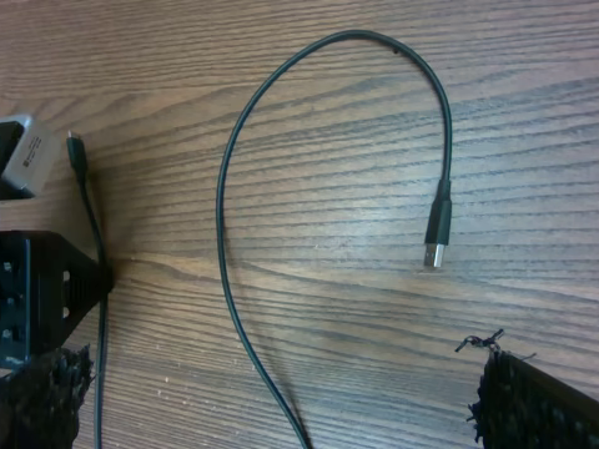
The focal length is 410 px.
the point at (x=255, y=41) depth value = 11 inches
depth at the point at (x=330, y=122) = 10 inches
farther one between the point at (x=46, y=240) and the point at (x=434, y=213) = The point at (x=434, y=213)
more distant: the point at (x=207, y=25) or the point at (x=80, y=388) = The point at (x=207, y=25)
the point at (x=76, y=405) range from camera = 4 inches
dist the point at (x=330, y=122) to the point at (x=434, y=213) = 3 inches
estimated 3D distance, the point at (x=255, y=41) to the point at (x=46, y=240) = 7 inches
